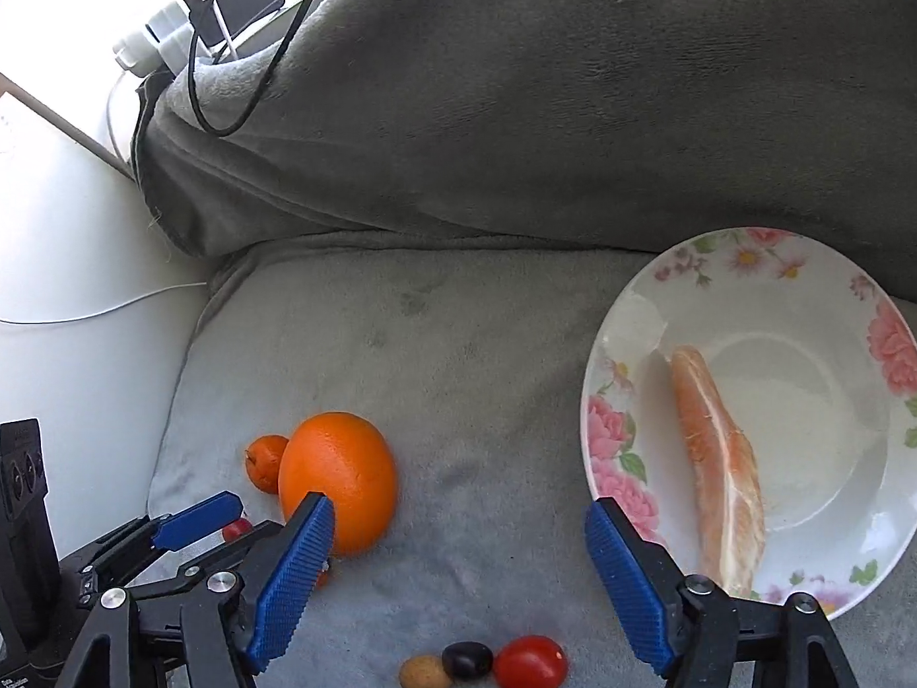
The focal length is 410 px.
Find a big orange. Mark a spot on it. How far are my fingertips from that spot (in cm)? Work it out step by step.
Where the fingertips would meet: at (460, 506), depth ≈ 12.9 cm
Big orange: at (339, 479), depth ≈ 18.1 cm
Forward = object depth - fingertip depth = 18.1 - 12.9 = 5.2 cm
Right of the fingertips ≈ -5.6 cm
Down from the fingertips ≈ 0.3 cm
Total distance = √(forward² + right² + down²) = √(5.2² + (-5.6)² + 0.3²) = 7.6 cm
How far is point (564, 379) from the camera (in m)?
0.199
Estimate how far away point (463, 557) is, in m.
0.193
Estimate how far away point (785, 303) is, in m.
0.145
